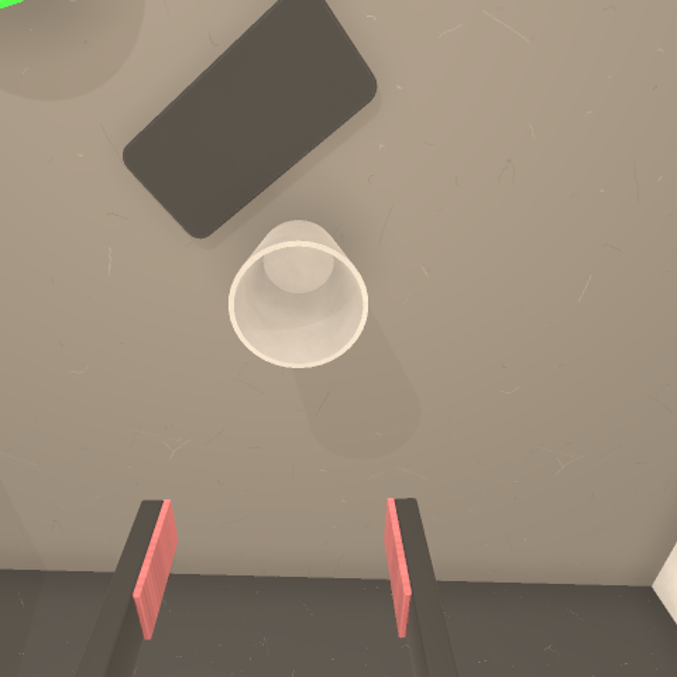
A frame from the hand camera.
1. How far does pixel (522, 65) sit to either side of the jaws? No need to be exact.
0.13 m to the right
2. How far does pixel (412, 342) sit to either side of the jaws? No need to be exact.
0.09 m to the right
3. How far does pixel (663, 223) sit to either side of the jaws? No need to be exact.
0.25 m to the right
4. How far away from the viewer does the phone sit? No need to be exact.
0.31 m
